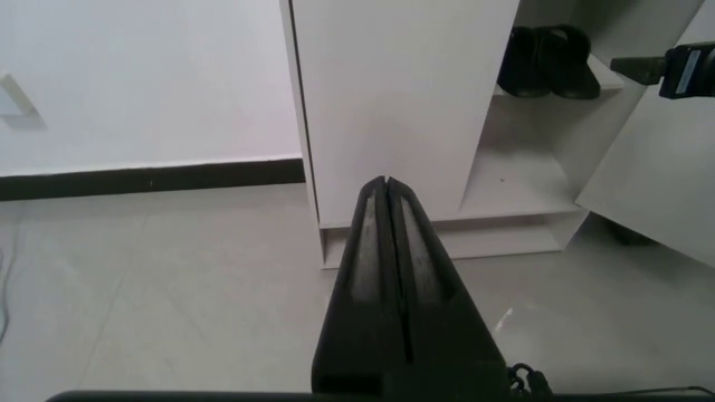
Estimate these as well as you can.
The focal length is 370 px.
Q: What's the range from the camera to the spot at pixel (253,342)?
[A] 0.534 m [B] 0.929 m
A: [A]
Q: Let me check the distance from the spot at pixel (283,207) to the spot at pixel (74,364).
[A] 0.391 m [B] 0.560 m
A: [A]
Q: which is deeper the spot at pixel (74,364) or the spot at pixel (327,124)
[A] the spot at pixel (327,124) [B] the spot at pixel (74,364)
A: [B]
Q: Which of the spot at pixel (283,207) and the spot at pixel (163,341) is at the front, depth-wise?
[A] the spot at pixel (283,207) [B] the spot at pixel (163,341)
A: [B]
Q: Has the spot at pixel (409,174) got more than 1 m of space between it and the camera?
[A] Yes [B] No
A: [B]
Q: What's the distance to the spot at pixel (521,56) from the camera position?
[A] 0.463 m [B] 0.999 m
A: [A]
